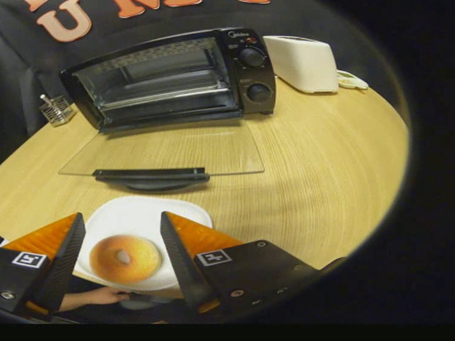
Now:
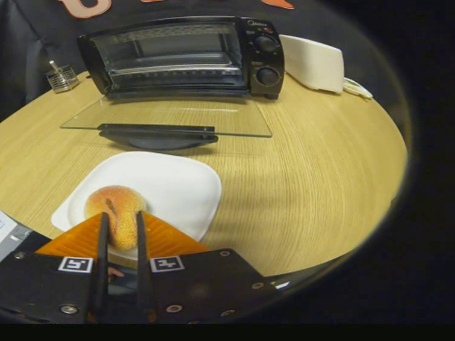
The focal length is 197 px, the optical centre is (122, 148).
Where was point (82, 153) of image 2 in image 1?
[84, 194]
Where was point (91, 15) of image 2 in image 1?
[74, 37]
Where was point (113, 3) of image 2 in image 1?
[93, 22]
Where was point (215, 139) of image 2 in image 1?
[206, 179]
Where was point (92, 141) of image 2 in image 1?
[92, 183]
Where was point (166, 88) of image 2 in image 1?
[157, 117]
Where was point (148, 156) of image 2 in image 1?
[145, 199]
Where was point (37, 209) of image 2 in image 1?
hidden
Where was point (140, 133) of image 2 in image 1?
[133, 179]
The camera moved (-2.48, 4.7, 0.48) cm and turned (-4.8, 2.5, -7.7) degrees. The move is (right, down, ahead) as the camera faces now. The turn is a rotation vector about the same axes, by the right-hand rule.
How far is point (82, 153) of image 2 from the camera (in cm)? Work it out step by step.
In image 1: (84, 194)
Lens distortion: too large to triangulate
Depth ~ 32.9 cm
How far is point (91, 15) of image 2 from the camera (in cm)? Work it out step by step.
In image 1: (74, 37)
Lens distortion: too large to triangulate
Depth ~ 77.9 cm
